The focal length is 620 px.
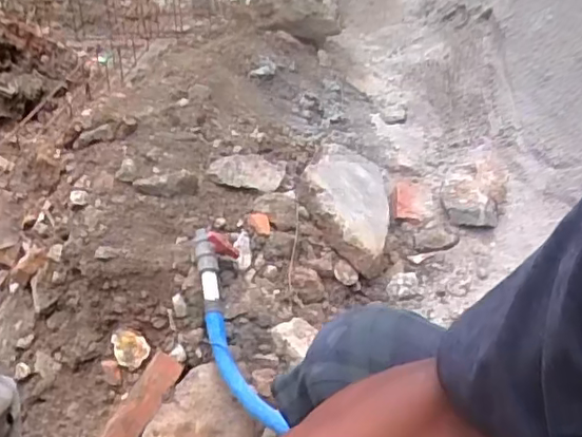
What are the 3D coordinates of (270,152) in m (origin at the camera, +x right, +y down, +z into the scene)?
(-0.040, -0.130, 1.222)

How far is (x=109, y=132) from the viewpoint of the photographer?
3.634 feet

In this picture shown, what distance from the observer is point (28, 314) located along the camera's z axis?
3.443ft

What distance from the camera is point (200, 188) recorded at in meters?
1.052

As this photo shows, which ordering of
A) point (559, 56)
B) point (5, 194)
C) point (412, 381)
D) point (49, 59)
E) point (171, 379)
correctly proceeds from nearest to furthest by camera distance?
point (412, 381)
point (171, 379)
point (5, 194)
point (559, 56)
point (49, 59)

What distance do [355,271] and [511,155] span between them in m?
0.452

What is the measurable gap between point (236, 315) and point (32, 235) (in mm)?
395

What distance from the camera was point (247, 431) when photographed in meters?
0.843

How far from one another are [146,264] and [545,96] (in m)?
0.904

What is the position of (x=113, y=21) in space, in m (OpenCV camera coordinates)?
(-0.734, -0.814, 2.577)

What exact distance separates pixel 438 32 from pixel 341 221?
100.5 cm

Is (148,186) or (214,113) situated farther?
(214,113)

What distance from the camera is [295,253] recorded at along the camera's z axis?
1.054 m

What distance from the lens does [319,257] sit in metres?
1.082

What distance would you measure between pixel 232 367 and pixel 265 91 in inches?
30.25

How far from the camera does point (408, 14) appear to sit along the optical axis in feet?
7.276

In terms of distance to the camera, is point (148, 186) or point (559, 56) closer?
point (148, 186)

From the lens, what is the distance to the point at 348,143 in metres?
1.357

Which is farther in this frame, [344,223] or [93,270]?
[344,223]

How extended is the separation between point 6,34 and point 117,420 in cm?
152.4

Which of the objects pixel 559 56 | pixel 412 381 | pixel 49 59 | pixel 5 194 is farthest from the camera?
pixel 49 59

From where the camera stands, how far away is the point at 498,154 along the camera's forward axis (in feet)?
4.214

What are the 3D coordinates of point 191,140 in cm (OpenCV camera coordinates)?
(-17.7, -13.8, 111.0)
